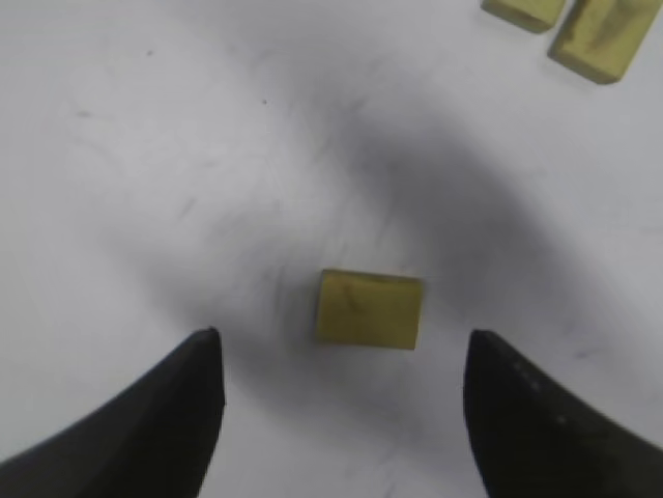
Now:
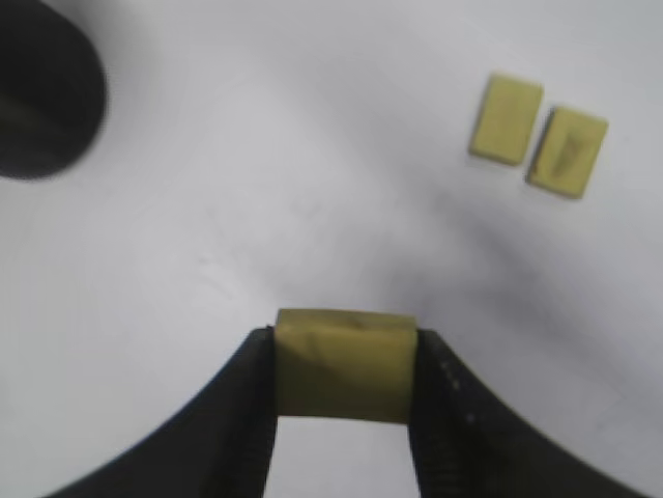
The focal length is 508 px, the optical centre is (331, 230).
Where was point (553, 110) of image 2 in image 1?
out of view
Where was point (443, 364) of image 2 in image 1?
on the gripper
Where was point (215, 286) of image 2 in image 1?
[72, 126]
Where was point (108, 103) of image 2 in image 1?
out of view
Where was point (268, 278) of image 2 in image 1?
[156, 121]
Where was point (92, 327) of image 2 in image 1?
out of view
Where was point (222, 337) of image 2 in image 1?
[81, 202]
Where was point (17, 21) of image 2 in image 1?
out of view
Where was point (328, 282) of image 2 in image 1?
[246, 136]
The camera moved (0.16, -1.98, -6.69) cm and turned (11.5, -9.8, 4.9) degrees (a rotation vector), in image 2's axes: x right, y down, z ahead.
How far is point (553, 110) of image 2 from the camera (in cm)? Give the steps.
Match in image 1: out of view, so can't triangulate
Depth ≈ 22.4 cm
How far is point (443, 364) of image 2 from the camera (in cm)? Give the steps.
Match in image 1: it moves with the camera, so can't triangulate
Depth ≈ 9.8 cm
